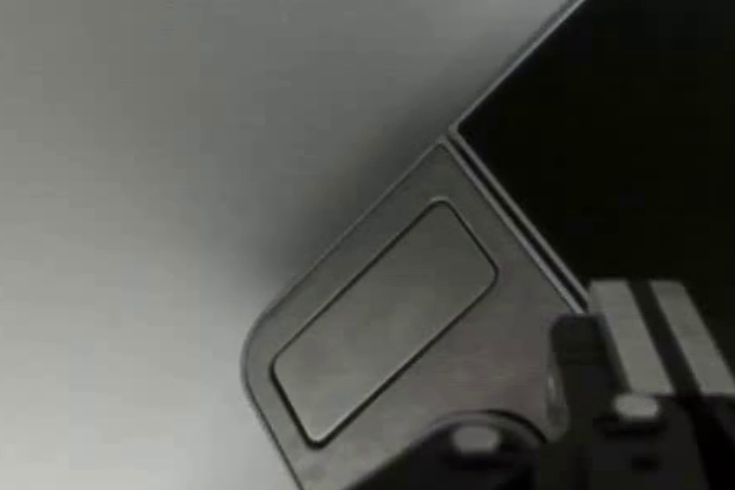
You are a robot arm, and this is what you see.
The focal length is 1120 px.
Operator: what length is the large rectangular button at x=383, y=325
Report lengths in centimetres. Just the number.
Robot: 5.9
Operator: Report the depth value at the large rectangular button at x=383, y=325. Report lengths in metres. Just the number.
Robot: 0.255
